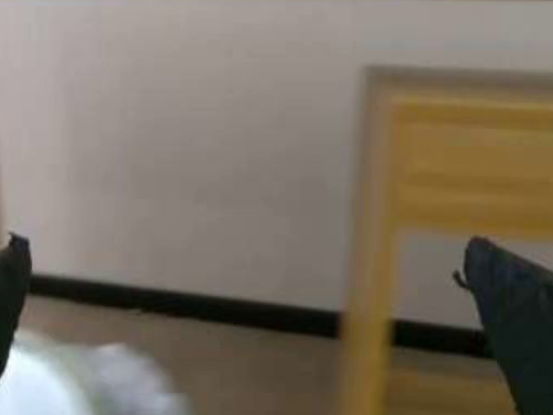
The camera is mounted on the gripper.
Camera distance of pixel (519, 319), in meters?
0.11 m
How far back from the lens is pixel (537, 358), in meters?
0.11 m
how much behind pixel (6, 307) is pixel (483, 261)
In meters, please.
0.02 m
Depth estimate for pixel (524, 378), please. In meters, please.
0.11 m
